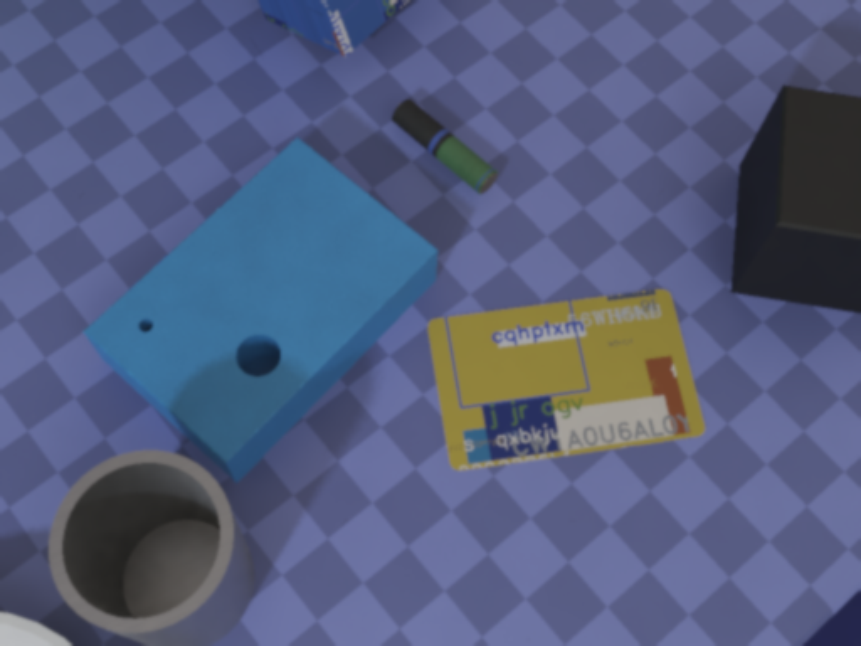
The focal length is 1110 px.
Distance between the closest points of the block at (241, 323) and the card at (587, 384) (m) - 0.01 m
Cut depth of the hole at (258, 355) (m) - 0.02 m
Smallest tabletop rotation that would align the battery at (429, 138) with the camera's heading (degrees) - 50°
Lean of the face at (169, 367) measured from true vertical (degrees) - 90°
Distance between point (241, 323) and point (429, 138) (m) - 0.10 m
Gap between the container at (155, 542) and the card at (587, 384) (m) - 0.07 m
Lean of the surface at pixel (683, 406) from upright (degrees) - 90°
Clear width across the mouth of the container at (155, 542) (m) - 0.04 m
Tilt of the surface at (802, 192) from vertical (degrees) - 90°
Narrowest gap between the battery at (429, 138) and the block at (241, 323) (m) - 0.03 m
